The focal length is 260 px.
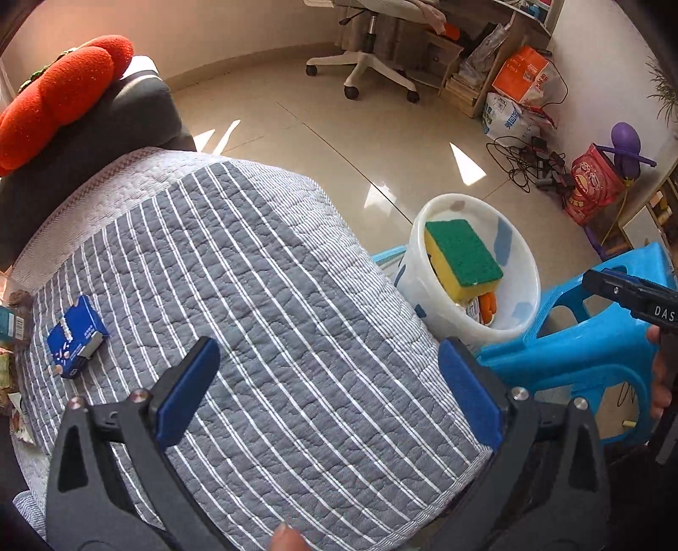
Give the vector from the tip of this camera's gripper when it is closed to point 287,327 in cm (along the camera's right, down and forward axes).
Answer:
(-3.7, 2.3, 11.0)

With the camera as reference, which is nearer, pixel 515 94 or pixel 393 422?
pixel 393 422

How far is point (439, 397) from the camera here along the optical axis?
0.698 feet

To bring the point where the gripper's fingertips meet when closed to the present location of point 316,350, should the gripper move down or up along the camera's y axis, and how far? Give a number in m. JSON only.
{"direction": "down", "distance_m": 0.043}

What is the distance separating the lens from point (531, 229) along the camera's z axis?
72.8 cm

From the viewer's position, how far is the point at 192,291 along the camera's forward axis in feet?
0.80

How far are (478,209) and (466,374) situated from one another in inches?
11.59

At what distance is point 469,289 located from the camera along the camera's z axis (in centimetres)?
21.6

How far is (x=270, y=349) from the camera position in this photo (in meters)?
0.23

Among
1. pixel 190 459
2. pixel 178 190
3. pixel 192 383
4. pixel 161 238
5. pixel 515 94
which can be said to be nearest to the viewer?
pixel 192 383

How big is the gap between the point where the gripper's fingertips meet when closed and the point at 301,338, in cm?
11.2

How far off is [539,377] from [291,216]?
47.5 centimetres

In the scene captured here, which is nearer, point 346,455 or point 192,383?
point 192,383

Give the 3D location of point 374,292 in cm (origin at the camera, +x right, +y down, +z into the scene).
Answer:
(4.7, 2.6, 25.9)

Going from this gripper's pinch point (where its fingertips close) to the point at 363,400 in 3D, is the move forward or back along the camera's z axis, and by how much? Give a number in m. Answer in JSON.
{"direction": "forward", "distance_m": 0.083}

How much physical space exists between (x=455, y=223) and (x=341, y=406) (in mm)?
223

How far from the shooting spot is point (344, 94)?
97.8 centimetres

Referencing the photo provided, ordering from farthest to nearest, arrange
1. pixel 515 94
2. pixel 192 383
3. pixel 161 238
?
pixel 515 94, pixel 161 238, pixel 192 383

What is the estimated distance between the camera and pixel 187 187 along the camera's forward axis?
295 mm

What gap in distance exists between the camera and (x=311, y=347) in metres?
0.23

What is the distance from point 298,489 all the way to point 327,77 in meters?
1.45

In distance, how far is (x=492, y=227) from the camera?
0.31 metres

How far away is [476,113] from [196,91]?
143.9cm

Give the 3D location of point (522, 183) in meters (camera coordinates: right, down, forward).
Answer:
(0.841, -0.356, 0.848)

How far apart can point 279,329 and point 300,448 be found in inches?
4.54

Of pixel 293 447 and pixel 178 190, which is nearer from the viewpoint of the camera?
pixel 293 447

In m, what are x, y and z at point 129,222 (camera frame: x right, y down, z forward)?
(-0.257, -0.057, 0.264)
